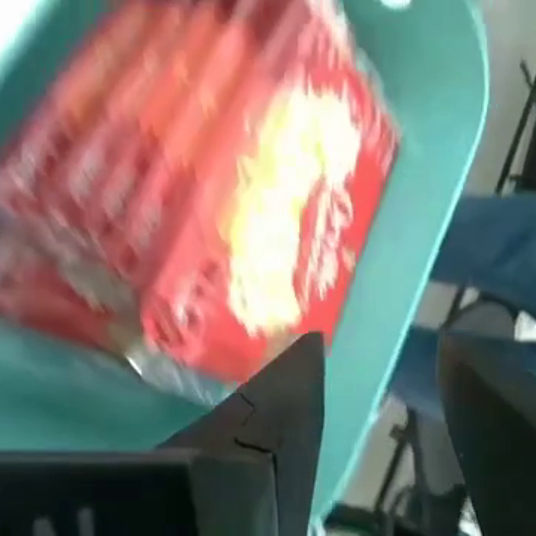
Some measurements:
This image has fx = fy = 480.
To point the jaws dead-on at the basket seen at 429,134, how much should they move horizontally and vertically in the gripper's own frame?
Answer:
right: 1.6 in / up: 1.4 in
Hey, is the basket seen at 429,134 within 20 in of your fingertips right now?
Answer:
yes
